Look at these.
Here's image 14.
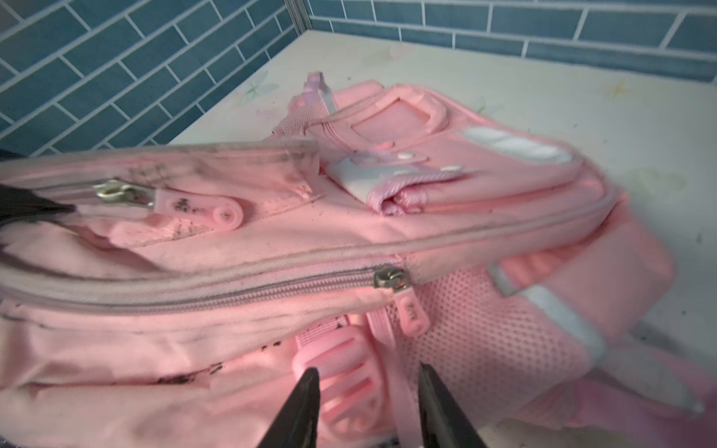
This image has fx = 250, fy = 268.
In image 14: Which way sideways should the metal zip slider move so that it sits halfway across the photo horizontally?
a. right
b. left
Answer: a. right
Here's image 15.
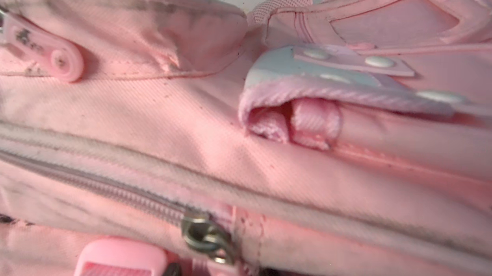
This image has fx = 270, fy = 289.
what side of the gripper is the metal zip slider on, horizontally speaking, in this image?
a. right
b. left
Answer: b. left
